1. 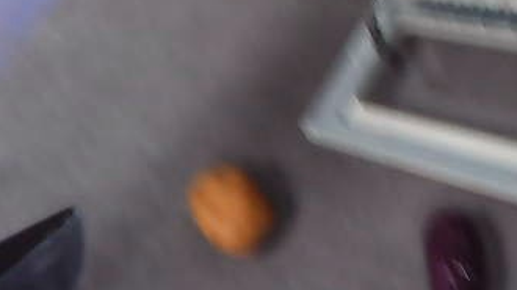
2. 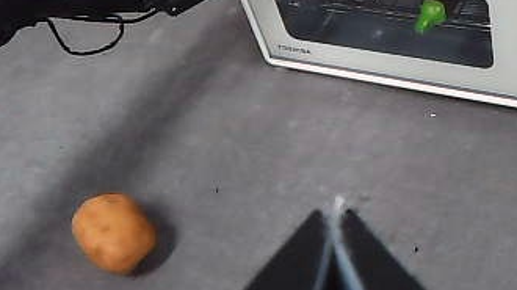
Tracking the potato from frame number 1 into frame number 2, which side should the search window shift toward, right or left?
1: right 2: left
2: left
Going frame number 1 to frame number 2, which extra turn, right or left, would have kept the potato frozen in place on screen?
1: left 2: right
1: left
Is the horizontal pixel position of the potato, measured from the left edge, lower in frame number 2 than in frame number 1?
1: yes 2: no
1: yes
